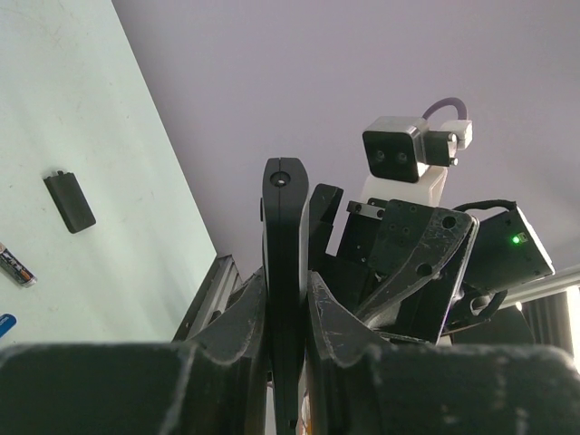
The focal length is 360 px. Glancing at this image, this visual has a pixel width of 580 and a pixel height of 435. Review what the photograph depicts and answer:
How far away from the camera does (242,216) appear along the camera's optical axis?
0.779 metres

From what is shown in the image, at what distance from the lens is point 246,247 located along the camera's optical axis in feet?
2.640

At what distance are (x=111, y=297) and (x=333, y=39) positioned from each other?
579 mm

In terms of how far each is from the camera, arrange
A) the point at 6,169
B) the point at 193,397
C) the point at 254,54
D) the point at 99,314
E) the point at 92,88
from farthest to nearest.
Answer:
the point at 254,54 > the point at 92,88 > the point at 99,314 > the point at 6,169 > the point at 193,397

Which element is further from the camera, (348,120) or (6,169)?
(348,120)

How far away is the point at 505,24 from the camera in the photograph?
64.4cm

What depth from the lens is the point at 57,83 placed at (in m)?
0.384

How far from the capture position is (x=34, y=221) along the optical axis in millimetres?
298

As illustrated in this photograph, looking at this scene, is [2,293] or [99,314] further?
[99,314]

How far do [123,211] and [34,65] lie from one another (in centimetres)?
17.5

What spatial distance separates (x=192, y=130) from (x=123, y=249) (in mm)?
376

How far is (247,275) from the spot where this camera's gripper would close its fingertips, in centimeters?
69.3

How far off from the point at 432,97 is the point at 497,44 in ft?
0.473

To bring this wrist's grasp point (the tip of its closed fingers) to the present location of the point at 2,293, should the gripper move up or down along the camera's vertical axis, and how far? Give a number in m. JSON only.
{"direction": "down", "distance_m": 0.034}

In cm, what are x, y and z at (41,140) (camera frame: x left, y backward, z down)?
(24.1, -33.5, -7.7)

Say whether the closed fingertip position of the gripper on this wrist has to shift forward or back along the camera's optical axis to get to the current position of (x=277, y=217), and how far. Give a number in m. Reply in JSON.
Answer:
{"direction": "back", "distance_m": 0.052}

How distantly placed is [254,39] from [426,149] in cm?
54.2

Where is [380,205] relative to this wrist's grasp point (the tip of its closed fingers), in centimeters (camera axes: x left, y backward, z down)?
(-6.7, -11.4, -2.9)

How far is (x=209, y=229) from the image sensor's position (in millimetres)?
789

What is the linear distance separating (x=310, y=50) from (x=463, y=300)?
0.551 meters

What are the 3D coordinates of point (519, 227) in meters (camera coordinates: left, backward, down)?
(-0.160, -0.248, 0.005)

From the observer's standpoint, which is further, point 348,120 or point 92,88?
point 348,120

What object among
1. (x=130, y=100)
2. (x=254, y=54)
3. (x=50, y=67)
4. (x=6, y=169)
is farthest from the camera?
(x=254, y=54)

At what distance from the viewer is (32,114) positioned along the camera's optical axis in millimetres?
334

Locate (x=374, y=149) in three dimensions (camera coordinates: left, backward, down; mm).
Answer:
(-59, -258, -52)

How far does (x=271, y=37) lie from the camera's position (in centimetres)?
66.6

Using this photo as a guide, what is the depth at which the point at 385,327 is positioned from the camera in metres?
0.201
